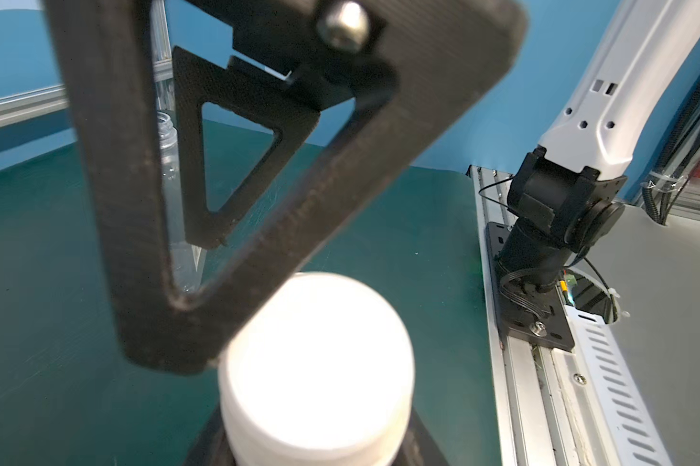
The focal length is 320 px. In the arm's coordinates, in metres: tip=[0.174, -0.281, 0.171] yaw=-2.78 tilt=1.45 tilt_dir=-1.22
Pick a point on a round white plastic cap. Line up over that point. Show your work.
Round white plastic cap: at (317, 365)
Spot straight below the gripper: (319, 399)
Offset right in the image ≈ -0.003 m
Offset up in the image ≈ -0.014 m (measured in the arm's xy plane; from this camera angle, the point appears above the landing spot)
Image right, in the arm's axes = (cos(yaw), sin(yaw)) = (cos(-2.78), sin(-2.78)) = (-0.935, -0.354)
Image up, in the arm's axes = (-sin(yaw), cos(yaw)) = (0.354, -0.935)
Move = offset right * image right + offset up * image up = -0.003 * (-0.935, -0.354) + (-0.014) * (0.354, -0.935) = (-0.002, 0.014) m
New position = tip + move = (0.174, -0.281) + (-0.002, 0.014) = (0.172, -0.267) m
Length of the move = sqrt((-0.002)^2 + 0.014^2) = 0.014 m
Lined up to begin with (within 0.02 m)? 0.014 < 0.02, so yes
